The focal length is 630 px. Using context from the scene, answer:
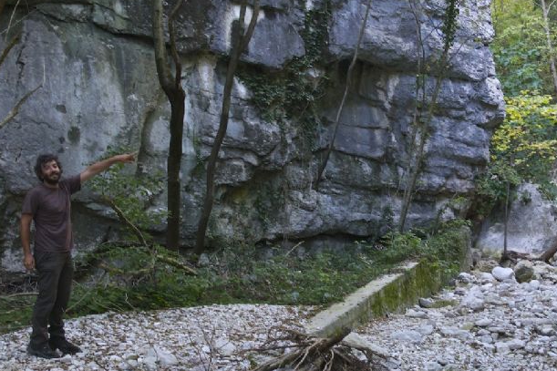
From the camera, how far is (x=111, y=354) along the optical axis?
5.25m

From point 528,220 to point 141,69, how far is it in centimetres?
1194

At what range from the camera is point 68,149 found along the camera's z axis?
10542mm

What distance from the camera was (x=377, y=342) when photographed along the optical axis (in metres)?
7.39

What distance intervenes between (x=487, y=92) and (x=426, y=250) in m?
5.70

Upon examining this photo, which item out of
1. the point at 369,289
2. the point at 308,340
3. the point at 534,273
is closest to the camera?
the point at 308,340

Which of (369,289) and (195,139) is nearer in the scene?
(369,289)

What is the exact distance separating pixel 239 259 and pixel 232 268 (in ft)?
2.68

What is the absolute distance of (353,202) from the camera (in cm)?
1489

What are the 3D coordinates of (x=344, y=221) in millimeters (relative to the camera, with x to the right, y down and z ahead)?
(1545, 834, 14693)

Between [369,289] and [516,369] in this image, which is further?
[369,289]

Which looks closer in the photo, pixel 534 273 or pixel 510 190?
pixel 534 273

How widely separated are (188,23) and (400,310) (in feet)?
20.0

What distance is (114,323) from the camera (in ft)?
20.6

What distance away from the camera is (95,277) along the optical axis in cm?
831

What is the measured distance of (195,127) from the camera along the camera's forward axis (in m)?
11.6

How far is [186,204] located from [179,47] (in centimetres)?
273

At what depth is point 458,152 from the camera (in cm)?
1609

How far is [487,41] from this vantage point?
16.5 meters

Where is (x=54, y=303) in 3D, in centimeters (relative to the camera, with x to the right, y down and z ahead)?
(-173, 92, 507)

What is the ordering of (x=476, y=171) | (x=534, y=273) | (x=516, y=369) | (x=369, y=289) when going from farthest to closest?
1. (x=476, y=171)
2. (x=534, y=273)
3. (x=369, y=289)
4. (x=516, y=369)

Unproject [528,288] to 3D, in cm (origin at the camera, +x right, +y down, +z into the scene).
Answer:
(495, 204, 1203)

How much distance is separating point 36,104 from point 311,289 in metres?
5.25
